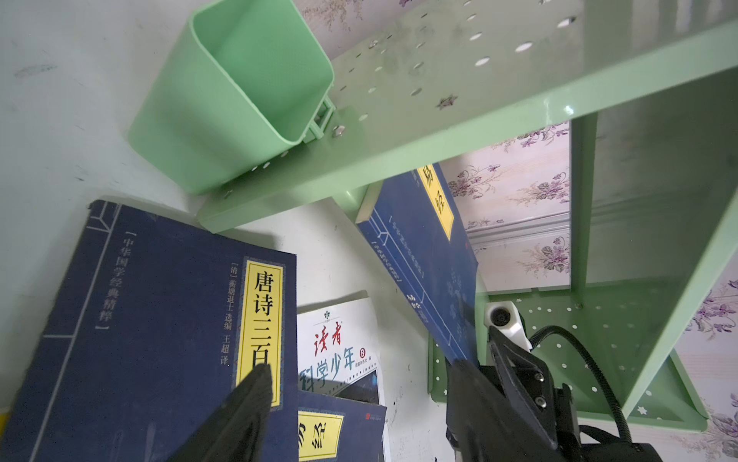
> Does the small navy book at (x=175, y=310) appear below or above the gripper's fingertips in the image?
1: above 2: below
1
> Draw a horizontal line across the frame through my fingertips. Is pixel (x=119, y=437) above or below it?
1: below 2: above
1
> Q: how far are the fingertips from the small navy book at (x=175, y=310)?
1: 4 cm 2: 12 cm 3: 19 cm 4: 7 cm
2
